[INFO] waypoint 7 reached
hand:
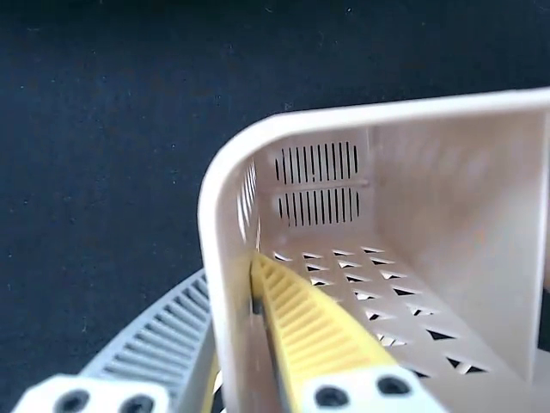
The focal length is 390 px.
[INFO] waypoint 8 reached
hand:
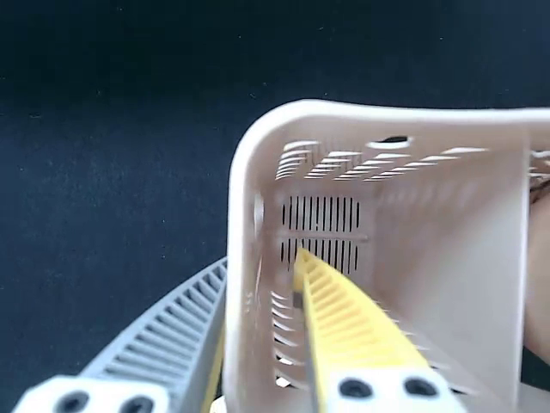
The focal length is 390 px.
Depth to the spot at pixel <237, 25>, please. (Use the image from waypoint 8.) 277 millimetres
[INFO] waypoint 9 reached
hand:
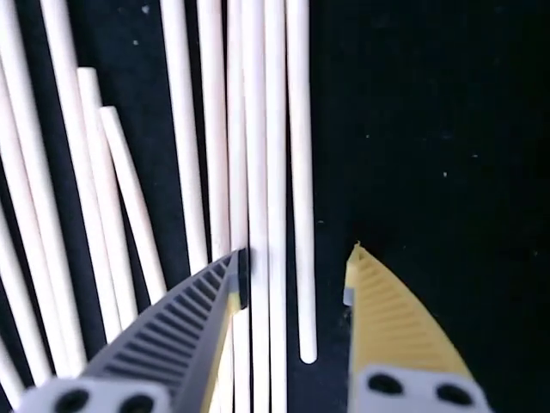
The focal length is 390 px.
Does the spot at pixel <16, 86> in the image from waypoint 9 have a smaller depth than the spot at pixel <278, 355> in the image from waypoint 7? No
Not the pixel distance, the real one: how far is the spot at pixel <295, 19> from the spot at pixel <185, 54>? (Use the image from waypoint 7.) 82 millimetres
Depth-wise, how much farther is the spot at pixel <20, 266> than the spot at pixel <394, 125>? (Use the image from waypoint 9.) 24 millimetres
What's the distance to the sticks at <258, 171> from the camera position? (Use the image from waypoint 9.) 113 millimetres
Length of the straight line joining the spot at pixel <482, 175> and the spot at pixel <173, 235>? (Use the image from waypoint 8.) 173 millimetres
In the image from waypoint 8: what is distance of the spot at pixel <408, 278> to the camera 198 millimetres
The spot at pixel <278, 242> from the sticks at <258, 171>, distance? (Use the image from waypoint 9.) 24 millimetres
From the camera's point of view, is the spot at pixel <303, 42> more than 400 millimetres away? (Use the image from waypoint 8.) No
